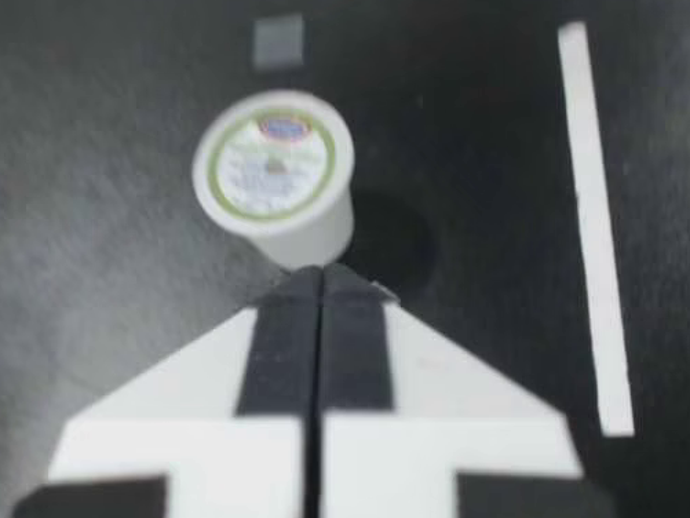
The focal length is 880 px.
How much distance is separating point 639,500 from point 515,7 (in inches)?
6.98

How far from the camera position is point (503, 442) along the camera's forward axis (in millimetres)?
70

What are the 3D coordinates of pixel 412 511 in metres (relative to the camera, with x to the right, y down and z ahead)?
(0.005, 0.018, 0.063)

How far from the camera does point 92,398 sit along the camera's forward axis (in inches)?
10.96

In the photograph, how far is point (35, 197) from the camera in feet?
1.033

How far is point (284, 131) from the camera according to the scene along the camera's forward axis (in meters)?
0.262

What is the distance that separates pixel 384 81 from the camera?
0.311m

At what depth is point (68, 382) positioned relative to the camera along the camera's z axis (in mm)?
281

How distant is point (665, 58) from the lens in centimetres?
29.9

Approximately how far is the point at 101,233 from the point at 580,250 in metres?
0.160

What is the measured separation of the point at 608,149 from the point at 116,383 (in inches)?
6.89

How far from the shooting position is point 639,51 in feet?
0.992

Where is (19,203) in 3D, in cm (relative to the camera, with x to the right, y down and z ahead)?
(-11.8, -2.0, 31.5)

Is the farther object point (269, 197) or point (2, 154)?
point (2, 154)

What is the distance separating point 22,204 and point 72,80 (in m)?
0.055

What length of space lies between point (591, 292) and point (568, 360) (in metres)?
0.022

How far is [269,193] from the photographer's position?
25.4 centimetres

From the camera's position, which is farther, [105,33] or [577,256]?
[105,33]

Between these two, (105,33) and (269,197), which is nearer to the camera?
(269,197)

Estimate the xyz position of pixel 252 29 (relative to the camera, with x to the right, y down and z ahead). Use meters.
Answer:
(-0.035, -0.086, 0.331)

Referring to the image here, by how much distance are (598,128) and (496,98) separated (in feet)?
0.116
